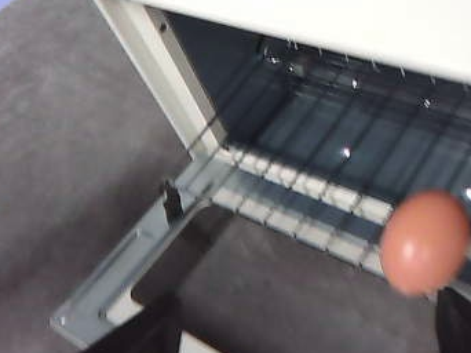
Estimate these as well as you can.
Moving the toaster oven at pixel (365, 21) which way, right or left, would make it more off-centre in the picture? right
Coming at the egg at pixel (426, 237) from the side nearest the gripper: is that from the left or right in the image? left
